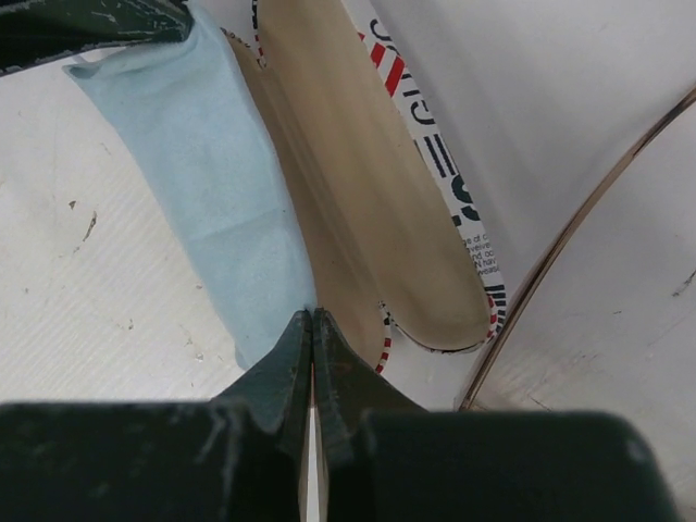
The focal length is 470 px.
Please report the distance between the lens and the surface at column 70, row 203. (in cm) It's about 23.9 cm away.
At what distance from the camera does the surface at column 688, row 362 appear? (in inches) Looks like 7.0 in.
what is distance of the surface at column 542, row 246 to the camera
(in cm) Roughly 18.6 cm.
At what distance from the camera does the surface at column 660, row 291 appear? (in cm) Somewhere near 17.9 cm.
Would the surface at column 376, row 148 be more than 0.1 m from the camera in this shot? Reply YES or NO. YES.
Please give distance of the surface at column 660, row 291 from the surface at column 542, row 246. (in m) I get 0.044 m.
